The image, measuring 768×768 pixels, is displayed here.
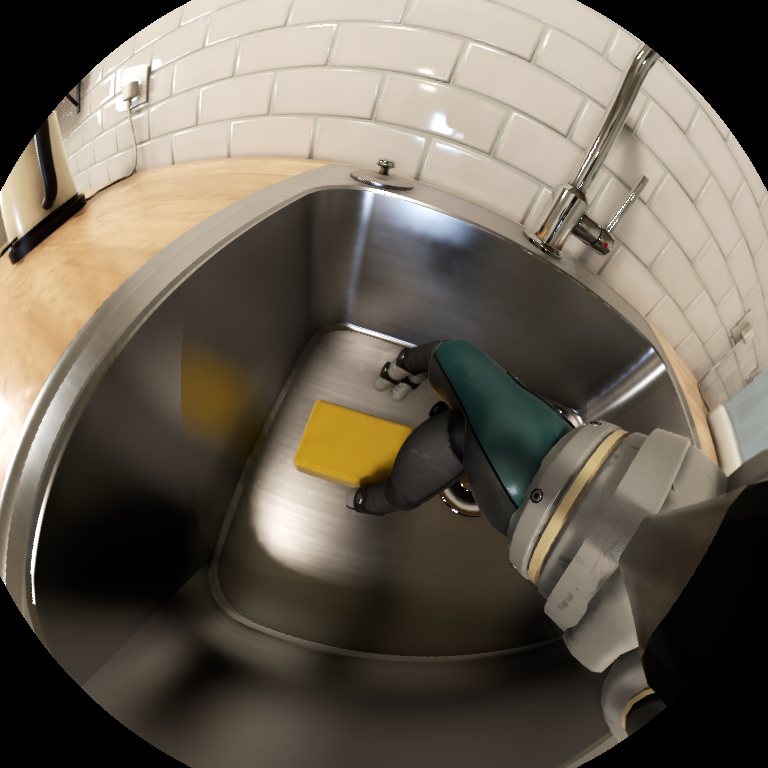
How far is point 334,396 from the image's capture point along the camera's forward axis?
26.5cm

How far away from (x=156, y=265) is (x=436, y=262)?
0.232 meters

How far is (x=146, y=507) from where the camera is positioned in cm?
8.3

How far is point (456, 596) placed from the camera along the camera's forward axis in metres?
0.178

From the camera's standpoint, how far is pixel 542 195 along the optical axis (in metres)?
0.225

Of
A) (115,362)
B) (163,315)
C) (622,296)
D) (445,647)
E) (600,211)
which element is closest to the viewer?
(115,362)

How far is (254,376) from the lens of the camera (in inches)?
7.42

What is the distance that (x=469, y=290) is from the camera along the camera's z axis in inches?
9.79

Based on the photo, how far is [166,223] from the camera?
112 mm

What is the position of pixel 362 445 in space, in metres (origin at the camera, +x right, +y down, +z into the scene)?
(-0.018, 0.052, 0.213)

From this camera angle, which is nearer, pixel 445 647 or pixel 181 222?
pixel 181 222

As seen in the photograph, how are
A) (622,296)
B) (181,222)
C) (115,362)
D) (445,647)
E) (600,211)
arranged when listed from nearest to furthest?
(115,362) < (181,222) < (445,647) < (600,211) < (622,296)

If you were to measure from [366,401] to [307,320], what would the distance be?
11.0 cm

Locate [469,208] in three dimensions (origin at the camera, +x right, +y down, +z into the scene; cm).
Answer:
(9.2, -18.8, 22.2)

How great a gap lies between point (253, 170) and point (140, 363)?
265mm

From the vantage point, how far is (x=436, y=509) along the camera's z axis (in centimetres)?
22.4

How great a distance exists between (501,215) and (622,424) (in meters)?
0.330

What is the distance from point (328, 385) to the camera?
270 millimetres

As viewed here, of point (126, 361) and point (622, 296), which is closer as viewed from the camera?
point (126, 361)

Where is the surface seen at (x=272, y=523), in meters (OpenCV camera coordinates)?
(-0.095, 0.119, 0.185)

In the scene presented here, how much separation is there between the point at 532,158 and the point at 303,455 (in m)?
0.412

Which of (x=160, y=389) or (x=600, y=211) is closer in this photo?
(x=160, y=389)

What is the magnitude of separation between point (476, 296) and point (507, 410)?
0.209 m
